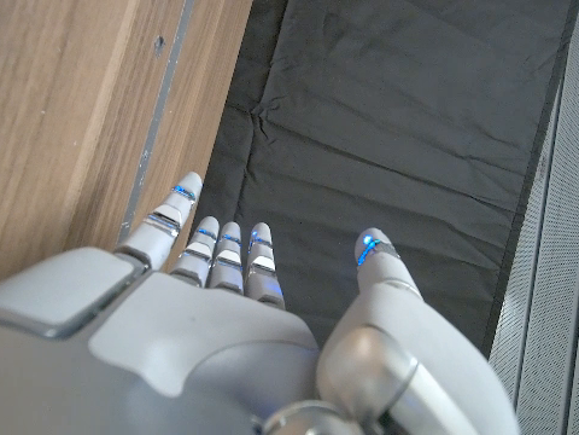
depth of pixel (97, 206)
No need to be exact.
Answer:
19 cm.
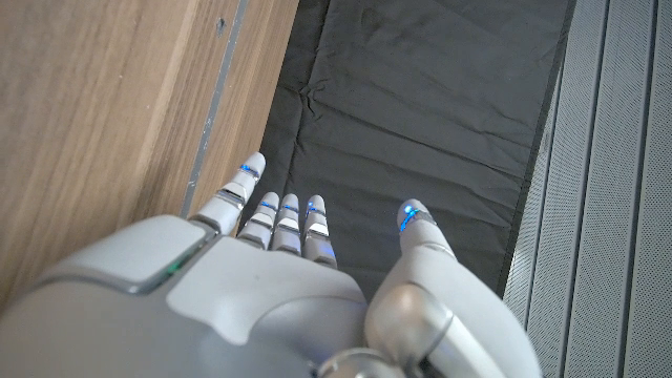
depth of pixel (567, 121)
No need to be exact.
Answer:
135 cm.
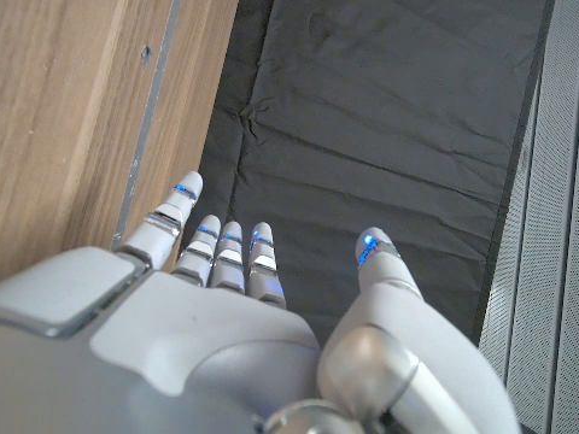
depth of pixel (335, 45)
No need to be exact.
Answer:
69 cm.
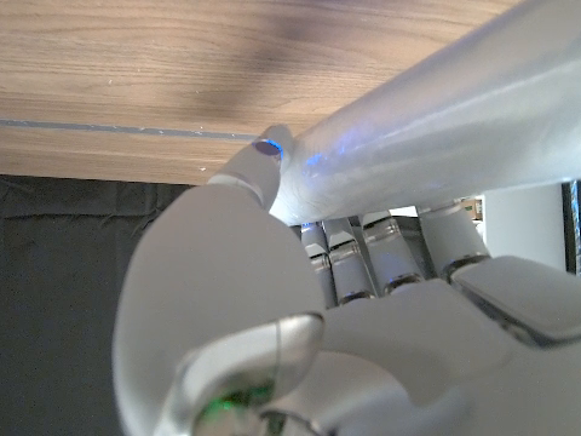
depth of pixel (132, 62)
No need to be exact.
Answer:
24 cm.
